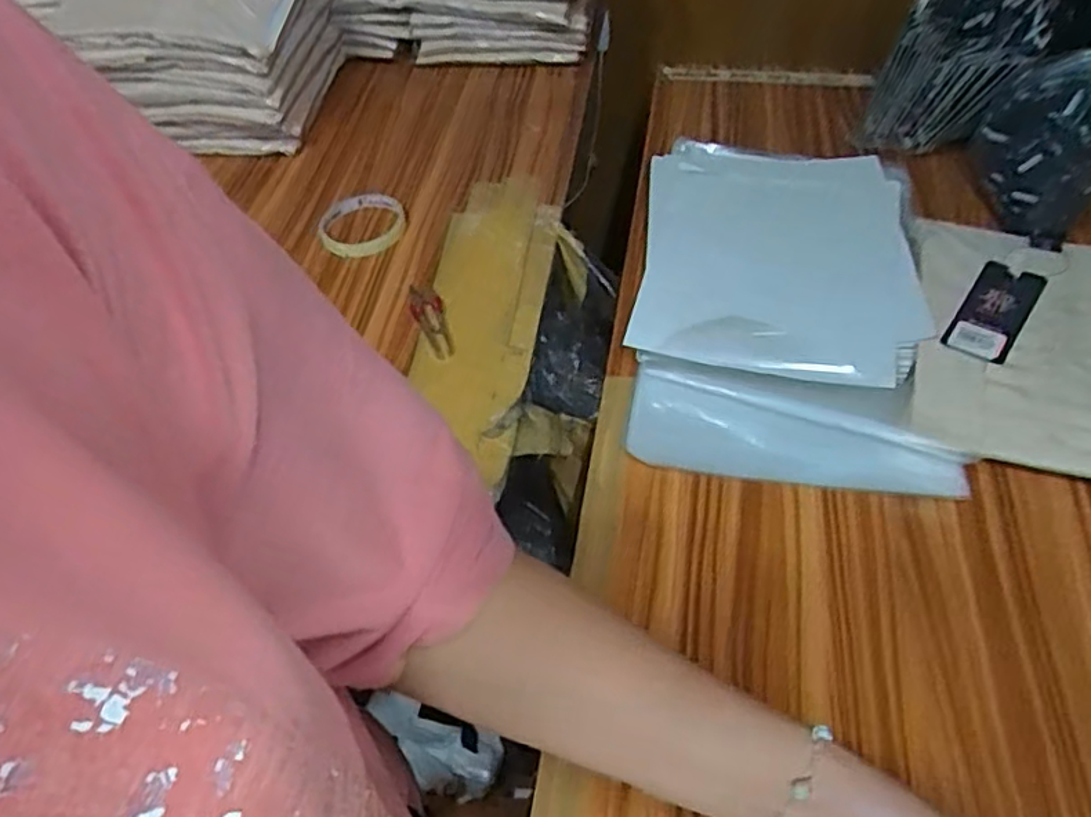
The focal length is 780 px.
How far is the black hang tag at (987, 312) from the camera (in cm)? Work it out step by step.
Edge pixels: (1025, 272), (978, 359)
True span ≈ 7.7 cm
Span in pixels = √((1025 - 978)² + (359 - 272)²) = 99 px
Distance = focal length × true span / span in pixels = 780 × 7.7 / 99 = 60.7 cm
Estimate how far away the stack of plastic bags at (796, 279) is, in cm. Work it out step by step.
Edge pixels: (626, 326), (933, 326)
True span ≈ 26.6 cm
Span in pixels = 933 - 626 = 307 px
Distance = focal length × true span / span in pixels = 780 × 26.6 / 307 = 67.6 cm
